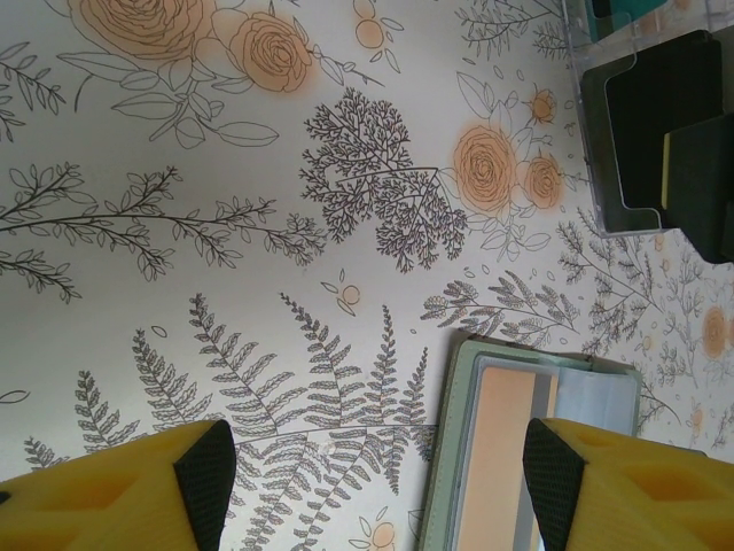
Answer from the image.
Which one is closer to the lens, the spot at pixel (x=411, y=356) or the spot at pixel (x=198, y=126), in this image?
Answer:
the spot at pixel (x=198, y=126)
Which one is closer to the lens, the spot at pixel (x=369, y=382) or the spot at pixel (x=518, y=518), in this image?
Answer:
the spot at pixel (x=369, y=382)
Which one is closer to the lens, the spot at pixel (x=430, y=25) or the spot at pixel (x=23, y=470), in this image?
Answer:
the spot at pixel (x=23, y=470)
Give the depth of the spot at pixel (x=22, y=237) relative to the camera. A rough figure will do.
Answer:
~12cm
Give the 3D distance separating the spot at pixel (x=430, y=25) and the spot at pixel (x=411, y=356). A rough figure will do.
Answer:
~14cm
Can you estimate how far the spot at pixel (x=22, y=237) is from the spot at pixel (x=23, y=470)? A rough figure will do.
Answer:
~6cm
